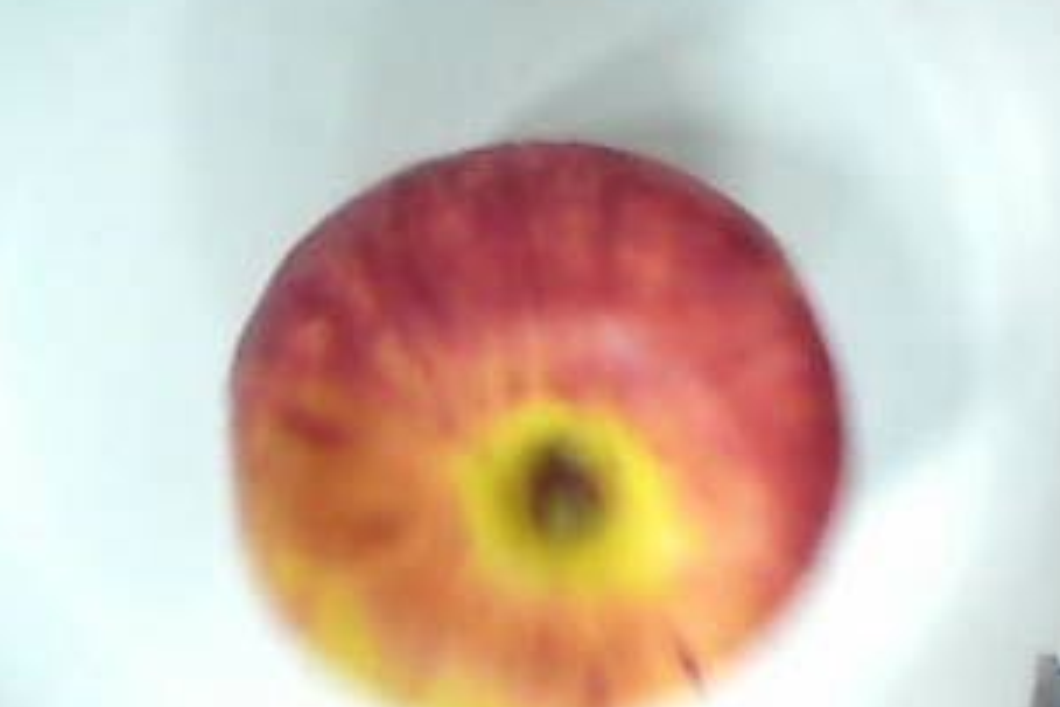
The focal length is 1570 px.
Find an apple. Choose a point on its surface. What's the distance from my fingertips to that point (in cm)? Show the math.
Where the fingertips would meet: at (519, 699), depth ≈ 13.4 cm
Apple: at (536, 414), depth ≈ 15.5 cm
Ahead = object depth − fingertip depth = 15.5 − 13.4 = 2.1 cm
Right of the fingertips ≈ 0.2 cm
Down from the fingertips ≈ -2.4 cm
Distance = √(ahead² + right² + down²) = √(2.1² + 0.2² + (-2.4)²) = 3.2 cm
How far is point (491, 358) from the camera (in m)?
0.153
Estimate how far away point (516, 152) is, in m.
0.162
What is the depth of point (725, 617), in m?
0.163
